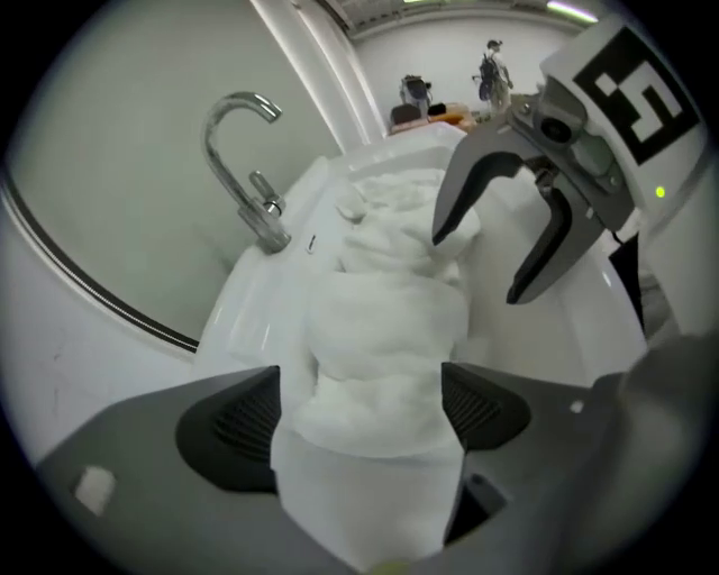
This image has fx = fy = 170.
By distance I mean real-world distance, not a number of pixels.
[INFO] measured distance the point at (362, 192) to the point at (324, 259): 26 centimetres
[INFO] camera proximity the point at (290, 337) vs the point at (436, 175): The point at (290, 337)
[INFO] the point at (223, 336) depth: 22 centimetres
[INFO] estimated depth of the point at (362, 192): 44 centimetres
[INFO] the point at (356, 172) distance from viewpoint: 46 centimetres
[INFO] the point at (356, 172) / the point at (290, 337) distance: 49 centimetres
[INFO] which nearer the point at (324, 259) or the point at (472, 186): The point at (472, 186)
